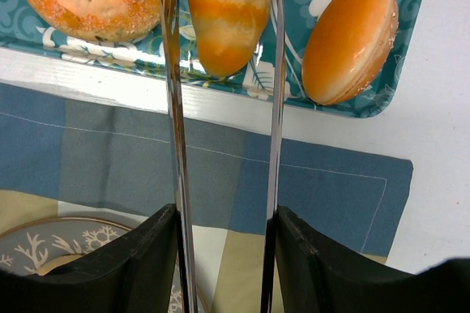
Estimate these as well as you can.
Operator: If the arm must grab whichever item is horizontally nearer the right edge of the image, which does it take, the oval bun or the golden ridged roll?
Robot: the oval bun
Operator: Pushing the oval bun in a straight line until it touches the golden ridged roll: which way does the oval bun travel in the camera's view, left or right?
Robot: left
